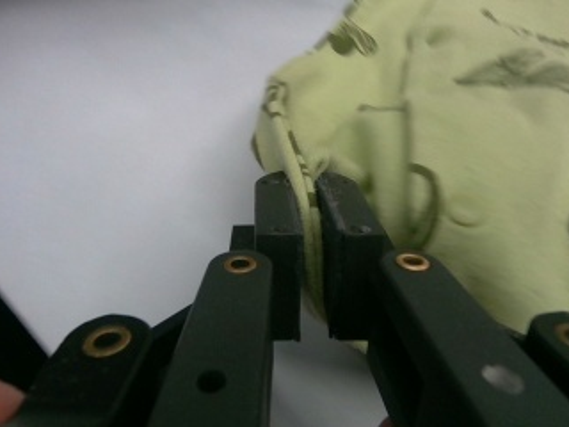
The picture puts the surface at column 98, row 344 at a depth of 0.060 metres.
Looking through the camera, the surface at column 31, row 34 is about 0.188 metres away.
Between the surface at column 232, row 79 and the surface at column 356, row 397, the lens is nearest to the surface at column 356, row 397.
From the viewpoint of this photo, the surface at column 50, row 299 is 0.122 metres away.
Between the surface at column 116, row 180 and the surface at column 253, row 324, the lens is nearest to the surface at column 253, row 324.
